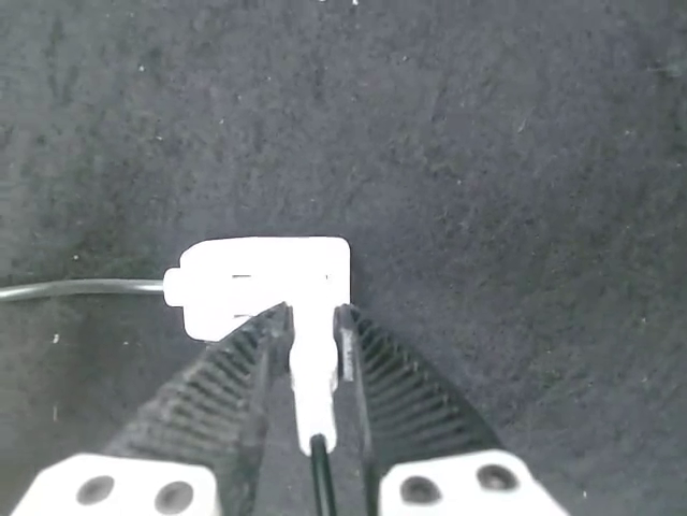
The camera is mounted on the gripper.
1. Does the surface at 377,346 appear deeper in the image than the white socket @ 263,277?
no
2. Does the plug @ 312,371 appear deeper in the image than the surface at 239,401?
yes
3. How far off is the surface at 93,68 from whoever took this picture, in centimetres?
13.2 centimetres
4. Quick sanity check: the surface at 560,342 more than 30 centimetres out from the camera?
no
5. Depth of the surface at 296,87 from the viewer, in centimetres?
13.1 centimetres
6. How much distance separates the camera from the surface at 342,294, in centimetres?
13.0 centimetres
